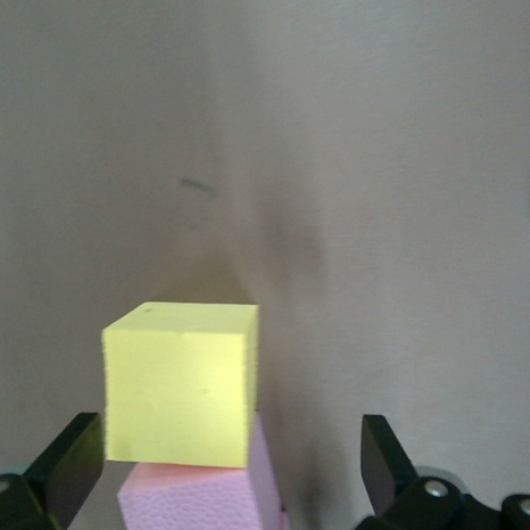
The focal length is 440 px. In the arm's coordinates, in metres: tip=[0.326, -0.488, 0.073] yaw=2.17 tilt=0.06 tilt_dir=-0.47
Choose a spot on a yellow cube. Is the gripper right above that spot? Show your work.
Yellow cube: at (182, 383)
Going straight down, the gripper lands at: (238, 411)
Gap right in the image ≈ -0.025 m
Gap up in the image ≈ 0.012 m
Image right, in the arm's axes = (cos(yaw), sin(yaw)) = (cos(2.17), sin(2.17)) = (-0.564, 0.826)
Image up, in the arm's axes = (-sin(yaw), cos(yaw)) = (-0.826, -0.564)
Move = gap right × image right + gap up × image up = -0.025 × (-0.564, 0.826) + 0.012 × (-0.826, -0.564) = (0.004, -0.027) m
Goal = tip + move = (0.326, -0.488) + (0.004, -0.027) = (0.330, -0.515) m
Distance to move = √(0.004² + (-0.027)²) = 0.027 m
Lined up (within 0.02 m)? 0.027 ≥ 0.02, so no
